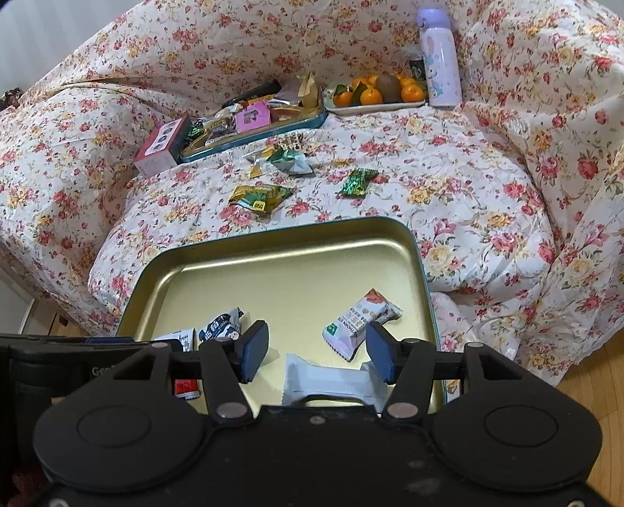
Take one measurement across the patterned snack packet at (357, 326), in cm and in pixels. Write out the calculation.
Actual size ≈ 6.0 cm
Edge pixels: (333, 348), (387, 300)
Apparent size = √((387 − 333)² + (348 − 300)²) = 72 px
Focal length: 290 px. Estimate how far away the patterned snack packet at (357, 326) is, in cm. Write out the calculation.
Distance from the camera = focal length × actual size / apparent size = 290 × 6.0 / 72 = 24.2 cm
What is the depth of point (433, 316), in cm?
19.8
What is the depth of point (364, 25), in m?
0.43
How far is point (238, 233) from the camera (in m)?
0.36
